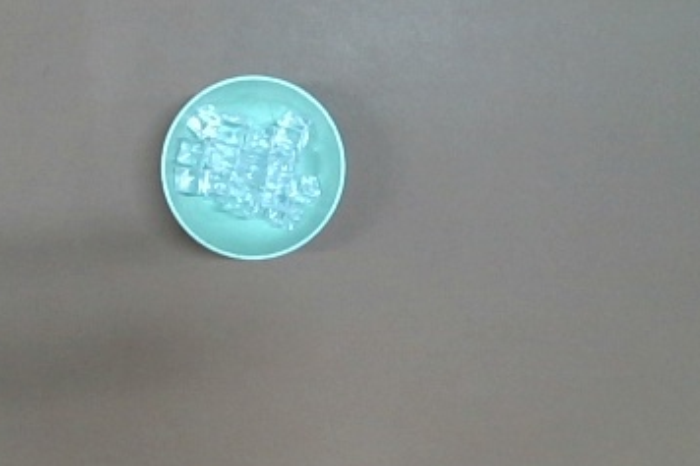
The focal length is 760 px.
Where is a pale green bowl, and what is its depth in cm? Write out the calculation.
Pixel: (252, 97)
Edge pixels: (162, 167), (345, 167)
Size in the image = 345 - 162 = 183 px
Actual size ~ 13.5 cm
Distance from the camera = focal length * actual size / size in the image = 760 * 13.5 / 183 = 56.1 cm
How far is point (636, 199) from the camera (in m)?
0.620
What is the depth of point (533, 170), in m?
0.614
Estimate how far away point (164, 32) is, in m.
0.591
